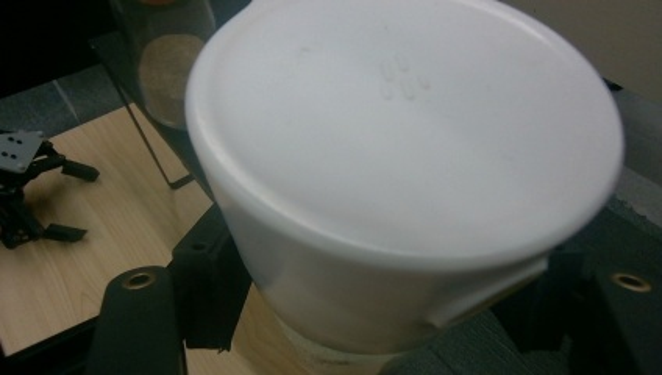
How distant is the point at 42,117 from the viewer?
1411 millimetres

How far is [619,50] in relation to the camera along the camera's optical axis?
1097 millimetres

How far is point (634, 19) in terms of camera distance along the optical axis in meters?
1.03

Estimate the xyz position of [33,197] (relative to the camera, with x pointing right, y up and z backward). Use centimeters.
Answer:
(-40.5, -1.4, -45.9)

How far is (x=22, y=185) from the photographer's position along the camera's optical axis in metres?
0.39

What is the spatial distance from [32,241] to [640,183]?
190.4 centimetres

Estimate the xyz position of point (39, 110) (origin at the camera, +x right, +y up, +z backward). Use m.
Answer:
(-1.242, 0.329, -1.439)

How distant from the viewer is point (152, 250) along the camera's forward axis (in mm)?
422

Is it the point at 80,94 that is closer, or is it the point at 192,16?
the point at 192,16

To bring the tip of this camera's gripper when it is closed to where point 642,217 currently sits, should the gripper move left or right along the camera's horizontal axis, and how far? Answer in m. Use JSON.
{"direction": "right", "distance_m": 1.177}

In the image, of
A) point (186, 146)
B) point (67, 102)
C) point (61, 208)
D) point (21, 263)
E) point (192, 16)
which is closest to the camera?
point (192, 16)

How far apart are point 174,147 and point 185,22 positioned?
0.09m

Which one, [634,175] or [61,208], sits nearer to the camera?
[61,208]

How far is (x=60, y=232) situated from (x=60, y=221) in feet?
0.19

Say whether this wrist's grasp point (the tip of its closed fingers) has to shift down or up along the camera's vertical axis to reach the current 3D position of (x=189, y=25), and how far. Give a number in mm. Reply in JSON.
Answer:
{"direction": "up", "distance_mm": 101}

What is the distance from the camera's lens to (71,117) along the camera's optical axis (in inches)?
55.95

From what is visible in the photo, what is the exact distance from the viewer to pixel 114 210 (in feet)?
1.49

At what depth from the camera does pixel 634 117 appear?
5.254 feet

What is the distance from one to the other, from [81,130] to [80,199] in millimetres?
141

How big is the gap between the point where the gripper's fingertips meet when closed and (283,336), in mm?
301

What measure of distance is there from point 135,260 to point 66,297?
0.257ft

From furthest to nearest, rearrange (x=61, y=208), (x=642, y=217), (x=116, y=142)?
(x=642, y=217) > (x=116, y=142) > (x=61, y=208)

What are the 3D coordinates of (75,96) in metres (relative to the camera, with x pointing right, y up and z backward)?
(-1.139, 0.407, -1.505)

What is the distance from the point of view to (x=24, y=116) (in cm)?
141.4

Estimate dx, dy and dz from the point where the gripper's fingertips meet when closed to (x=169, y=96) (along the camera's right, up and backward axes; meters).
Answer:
(-0.116, 0.067, -0.112)

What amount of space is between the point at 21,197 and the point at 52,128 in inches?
50.79

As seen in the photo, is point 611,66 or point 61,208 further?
point 611,66
